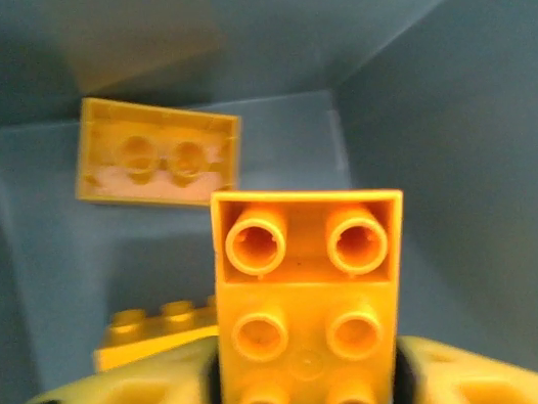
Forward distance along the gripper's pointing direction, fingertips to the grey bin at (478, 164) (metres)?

Roughly 0.035 m.

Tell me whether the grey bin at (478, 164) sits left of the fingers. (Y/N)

N.

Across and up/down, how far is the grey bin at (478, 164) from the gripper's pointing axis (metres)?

Right: 0.046 m; up: 0.035 m.

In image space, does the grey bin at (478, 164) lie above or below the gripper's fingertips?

Above.

